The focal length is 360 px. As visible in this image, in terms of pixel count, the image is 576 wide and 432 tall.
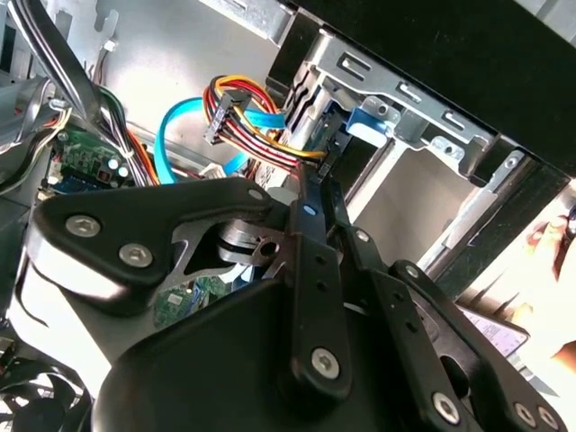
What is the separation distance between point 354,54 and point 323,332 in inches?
3.76

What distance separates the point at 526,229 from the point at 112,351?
0.166 meters

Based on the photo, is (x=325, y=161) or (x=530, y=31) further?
(x=325, y=161)

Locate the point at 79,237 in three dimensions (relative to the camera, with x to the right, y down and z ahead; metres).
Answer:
(-0.040, 0.005, 0.069)

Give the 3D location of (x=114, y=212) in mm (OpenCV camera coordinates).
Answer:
(-38, 0, 79)

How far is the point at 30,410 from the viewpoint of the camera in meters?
0.306

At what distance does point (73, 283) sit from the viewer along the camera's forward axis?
0.068 m

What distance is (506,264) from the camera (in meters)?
0.390

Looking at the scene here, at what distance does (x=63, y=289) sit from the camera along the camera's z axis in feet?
0.227

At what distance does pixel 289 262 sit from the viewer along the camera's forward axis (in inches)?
3.66

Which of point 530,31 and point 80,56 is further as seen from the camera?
point 80,56

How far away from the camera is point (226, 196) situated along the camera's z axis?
4.13 inches

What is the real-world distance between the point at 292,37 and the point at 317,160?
0.054 meters

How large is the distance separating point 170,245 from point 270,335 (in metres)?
0.029

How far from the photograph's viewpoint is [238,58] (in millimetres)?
278

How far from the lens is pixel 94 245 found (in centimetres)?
6.9

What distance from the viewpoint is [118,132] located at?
22.4 centimetres

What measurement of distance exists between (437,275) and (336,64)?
10.7 centimetres

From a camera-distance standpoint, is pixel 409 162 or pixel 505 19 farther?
pixel 409 162

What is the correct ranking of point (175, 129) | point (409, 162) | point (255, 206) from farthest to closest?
point (175, 129), point (409, 162), point (255, 206)

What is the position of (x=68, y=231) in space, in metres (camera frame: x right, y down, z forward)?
(-0.042, 0.003, 0.069)

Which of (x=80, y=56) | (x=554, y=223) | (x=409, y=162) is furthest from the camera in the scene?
(x=554, y=223)

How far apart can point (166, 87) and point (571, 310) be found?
0.460 meters
